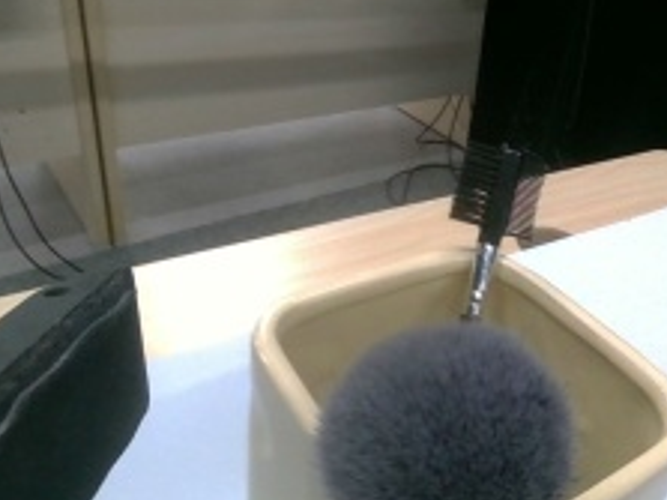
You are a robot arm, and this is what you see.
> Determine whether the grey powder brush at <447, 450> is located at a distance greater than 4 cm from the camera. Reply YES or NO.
YES.
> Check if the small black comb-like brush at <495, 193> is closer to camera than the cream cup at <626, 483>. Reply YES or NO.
NO.
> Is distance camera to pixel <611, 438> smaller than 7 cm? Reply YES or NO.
NO.
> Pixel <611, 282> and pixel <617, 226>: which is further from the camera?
pixel <617, 226>
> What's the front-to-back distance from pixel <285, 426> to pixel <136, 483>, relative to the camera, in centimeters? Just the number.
10.2
